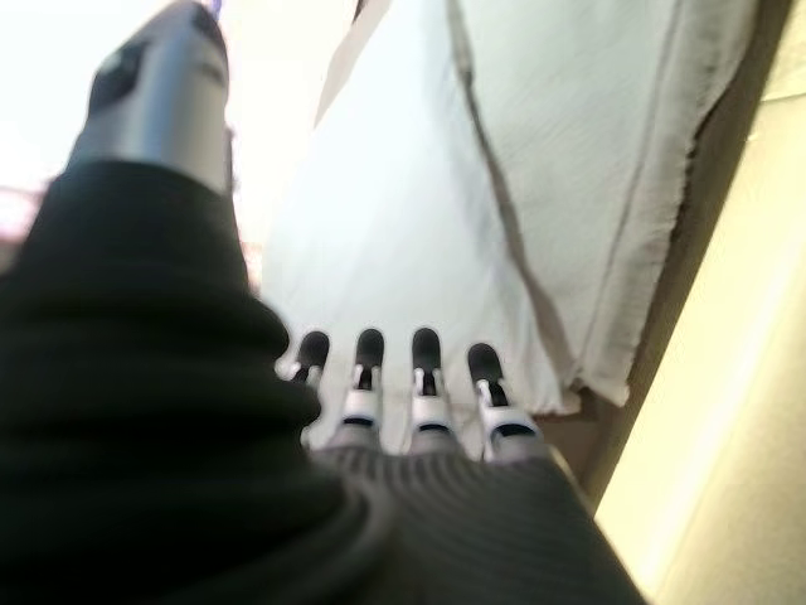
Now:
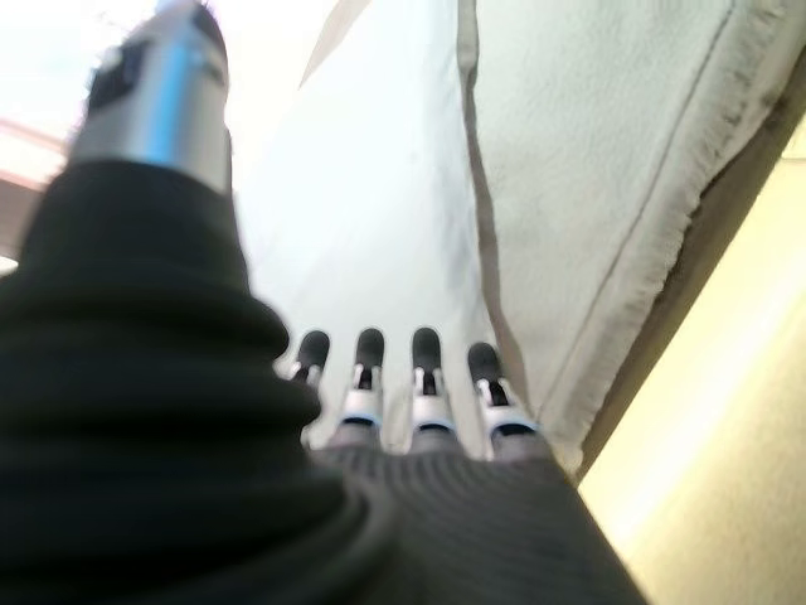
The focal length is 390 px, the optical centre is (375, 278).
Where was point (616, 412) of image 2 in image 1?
[654, 348]
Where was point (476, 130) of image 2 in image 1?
[480, 120]
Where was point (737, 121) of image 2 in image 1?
[713, 69]
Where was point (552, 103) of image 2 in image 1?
[544, 85]
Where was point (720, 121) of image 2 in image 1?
[698, 72]
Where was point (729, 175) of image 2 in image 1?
[716, 117]
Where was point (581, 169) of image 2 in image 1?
[580, 135]
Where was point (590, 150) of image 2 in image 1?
[585, 117]
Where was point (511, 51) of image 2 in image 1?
[501, 49]
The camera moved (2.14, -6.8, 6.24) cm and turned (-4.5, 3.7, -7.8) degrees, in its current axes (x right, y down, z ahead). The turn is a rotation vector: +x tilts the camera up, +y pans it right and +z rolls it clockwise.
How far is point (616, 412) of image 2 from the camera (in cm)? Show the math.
Match in image 1: (654, 348)
Lens distortion: too large to triangulate
Depth by eye ≈ 48.1 cm
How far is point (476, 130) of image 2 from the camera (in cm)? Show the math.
Match in image 1: (480, 120)
Lens distortion: small
With the camera's turn undone = (480, 120) rotated by (4.5, -3.7, 7.8) degrees = (479, 101)
Disparity in y = 101 - 130 = -29 px
Pixels from centre = 101 - 278 = -177 px
Depth = (focal length * move down - pixels from centre * move ahead) / disparity = (390 * (-6.8) - (-177) * 6.24) / (-29) = (-2652 - (-1104.48)) / (-29) = -1547.52 / (-29) = 53.4 cm
